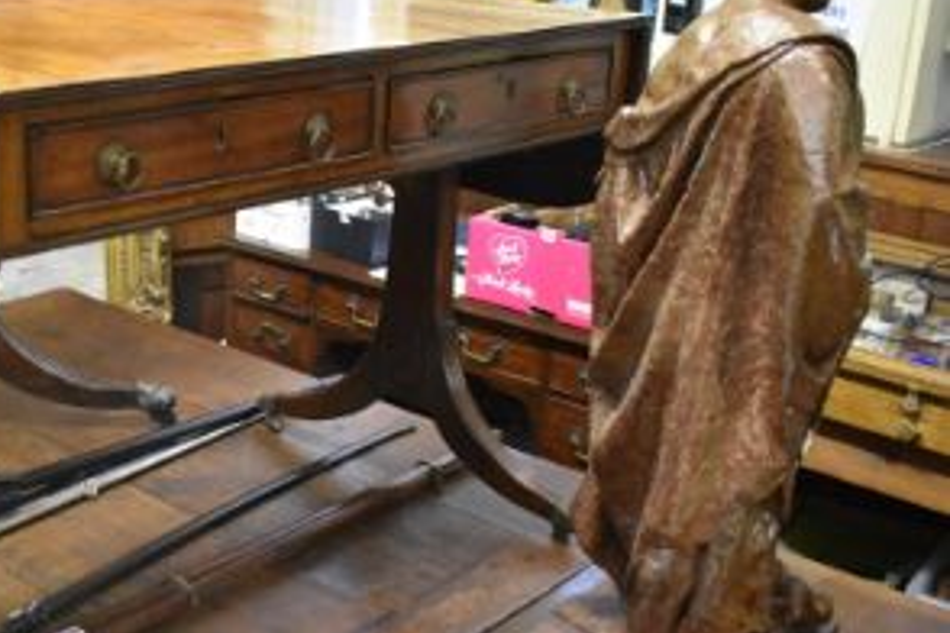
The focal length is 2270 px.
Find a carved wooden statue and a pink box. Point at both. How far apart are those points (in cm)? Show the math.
Carved wooden statue: at (722, 301), depth ≈ 255.7 cm
Pink box: at (528, 269), depth ≈ 462.3 cm
Offset in the image plane ≈ 12.1 cm
Depth offset = 462.3 - 255.7 = 206.6 cm
Total distance = √(offset in the image plane² + depth offset²) = √(12.1² + 206.6²) = 207.0 cm
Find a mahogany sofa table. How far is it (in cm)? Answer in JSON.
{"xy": [88, 153], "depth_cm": 243.5}
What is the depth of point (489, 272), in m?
4.702
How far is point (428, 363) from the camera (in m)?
3.459
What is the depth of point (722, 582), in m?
2.632
